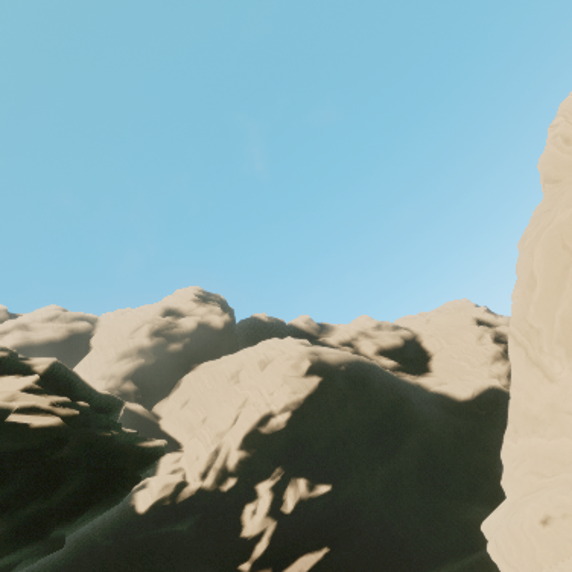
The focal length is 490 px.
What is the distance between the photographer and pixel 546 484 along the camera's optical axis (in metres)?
31.3

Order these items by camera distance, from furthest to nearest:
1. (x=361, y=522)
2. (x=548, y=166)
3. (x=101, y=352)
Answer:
(x=101, y=352), (x=361, y=522), (x=548, y=166)

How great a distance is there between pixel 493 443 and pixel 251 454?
1614 inches

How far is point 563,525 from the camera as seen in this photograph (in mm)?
28716

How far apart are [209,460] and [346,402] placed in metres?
19.8

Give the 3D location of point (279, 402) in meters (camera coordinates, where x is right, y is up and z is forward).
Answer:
(-0.86, -14.30, 59.57)

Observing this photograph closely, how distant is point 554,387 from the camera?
33939 millimetres

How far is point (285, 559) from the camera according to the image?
50269 mm

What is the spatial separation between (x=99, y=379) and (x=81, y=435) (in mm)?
64223

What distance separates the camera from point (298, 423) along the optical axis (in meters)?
58.8

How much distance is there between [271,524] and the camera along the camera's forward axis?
52336 millimetres

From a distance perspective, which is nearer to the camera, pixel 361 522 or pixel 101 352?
pixel 361 522

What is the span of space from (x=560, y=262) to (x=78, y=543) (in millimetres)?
49176

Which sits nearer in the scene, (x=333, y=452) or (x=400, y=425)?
(x=333, y=452)

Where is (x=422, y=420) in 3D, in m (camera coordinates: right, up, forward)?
(19.48, -19.37, 70.04)

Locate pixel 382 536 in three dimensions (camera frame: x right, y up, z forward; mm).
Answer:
(10809, -28129, 54845)

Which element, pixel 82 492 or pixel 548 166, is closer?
pixel 82 492

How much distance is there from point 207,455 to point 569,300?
138ft

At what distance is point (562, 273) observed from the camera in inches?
1279

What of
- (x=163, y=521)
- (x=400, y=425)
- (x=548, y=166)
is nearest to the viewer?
(x=548, y=166)

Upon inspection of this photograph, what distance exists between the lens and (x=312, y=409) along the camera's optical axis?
61.1 meters

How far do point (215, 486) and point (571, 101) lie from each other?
53.0 metres

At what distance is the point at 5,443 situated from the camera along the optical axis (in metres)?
9.94
